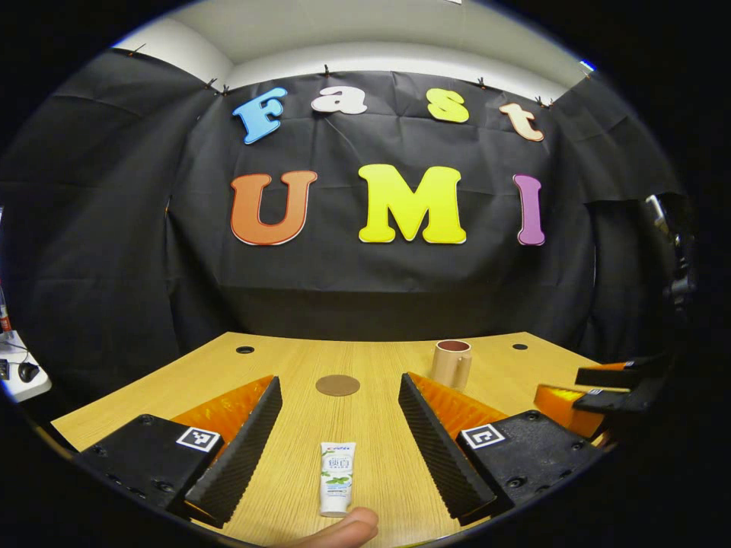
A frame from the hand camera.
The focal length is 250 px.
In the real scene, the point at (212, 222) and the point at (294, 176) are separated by 32.0 cm, point to point.
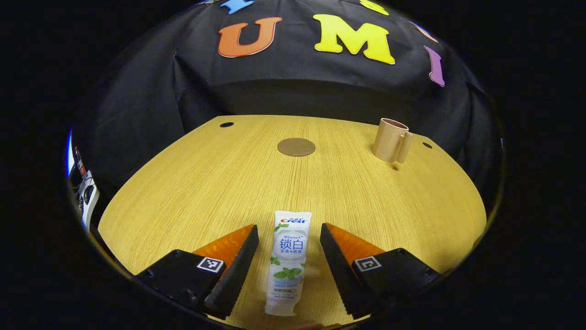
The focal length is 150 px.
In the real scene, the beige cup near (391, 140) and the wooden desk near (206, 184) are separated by 40.1 cm, point to point.
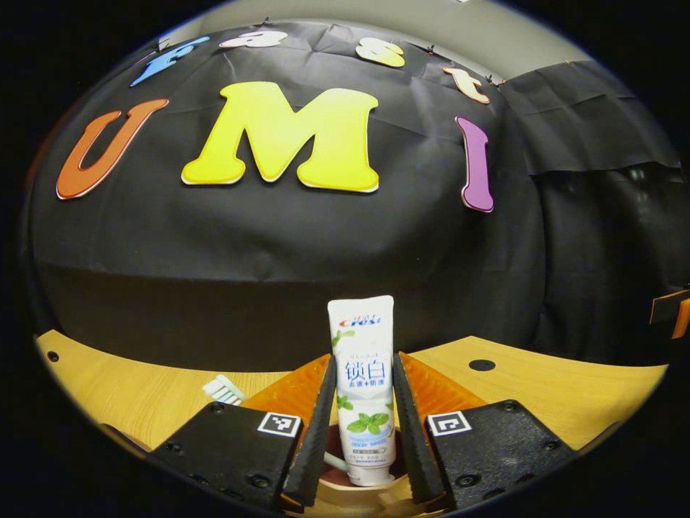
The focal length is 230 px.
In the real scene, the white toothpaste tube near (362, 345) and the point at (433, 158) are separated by 50.3 cm, point to point.
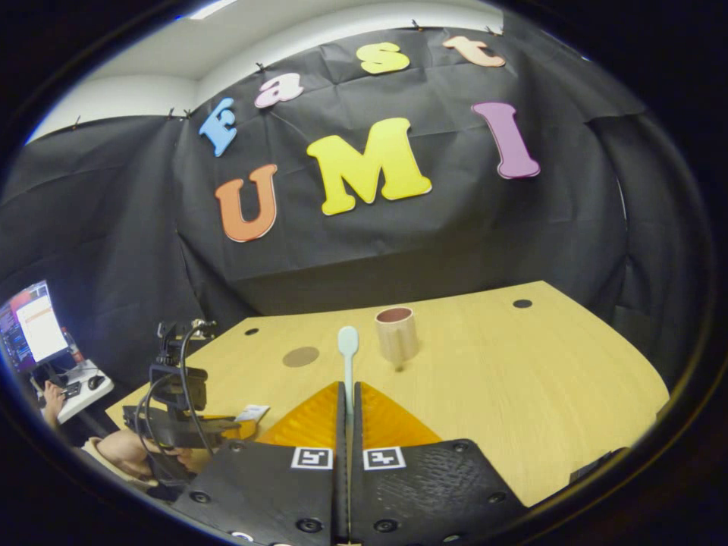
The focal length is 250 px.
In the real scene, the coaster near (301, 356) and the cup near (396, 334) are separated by 25.4 cm, point to point.
